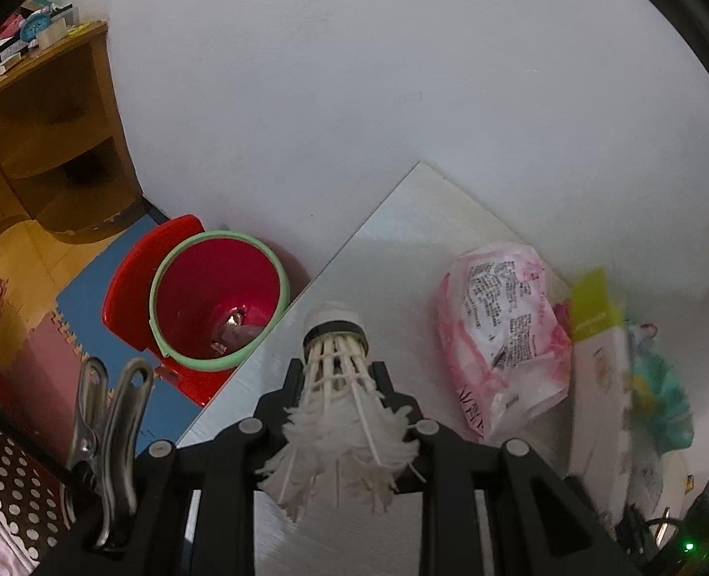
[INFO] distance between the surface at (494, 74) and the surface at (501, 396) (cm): 30
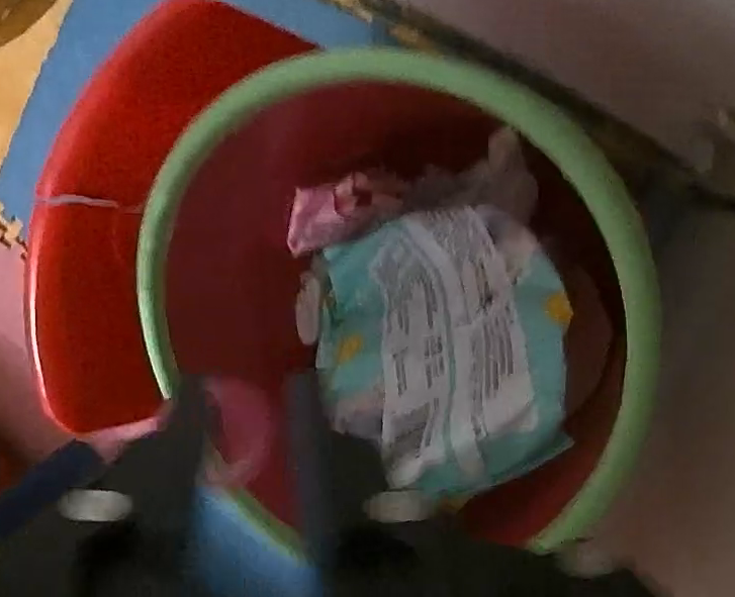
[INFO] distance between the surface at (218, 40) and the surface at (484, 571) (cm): 28
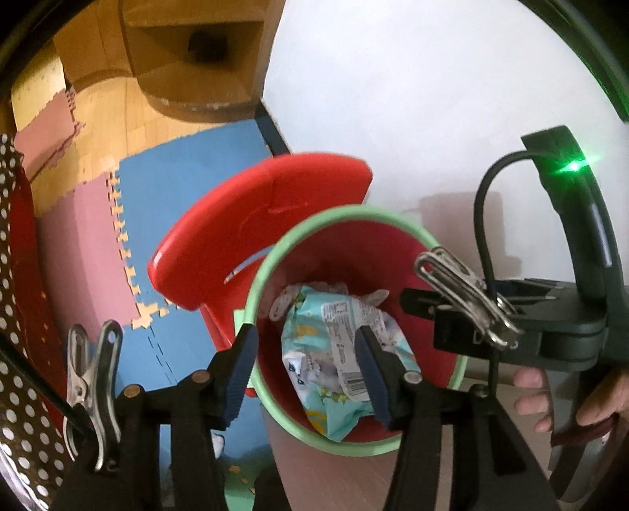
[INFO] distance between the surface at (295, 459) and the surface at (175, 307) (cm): 51
